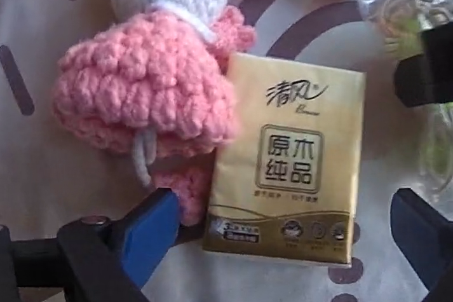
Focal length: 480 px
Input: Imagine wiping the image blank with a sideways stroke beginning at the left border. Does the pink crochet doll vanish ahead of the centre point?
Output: yes
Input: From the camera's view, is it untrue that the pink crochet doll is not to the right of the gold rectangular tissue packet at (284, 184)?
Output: no
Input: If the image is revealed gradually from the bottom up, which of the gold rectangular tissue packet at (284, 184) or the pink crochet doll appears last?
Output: the pink crochet doll
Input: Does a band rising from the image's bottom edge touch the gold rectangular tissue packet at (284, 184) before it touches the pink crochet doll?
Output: yes
